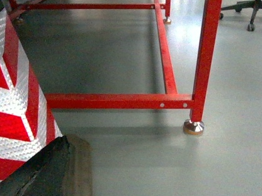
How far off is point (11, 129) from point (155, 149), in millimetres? 489 millimetres
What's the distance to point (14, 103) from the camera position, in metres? 0.537 metres
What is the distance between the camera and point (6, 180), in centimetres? 7.6 centimetres
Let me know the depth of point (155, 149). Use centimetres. 88.9 centimetres
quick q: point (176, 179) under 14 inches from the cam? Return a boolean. false
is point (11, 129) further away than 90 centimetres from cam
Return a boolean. false
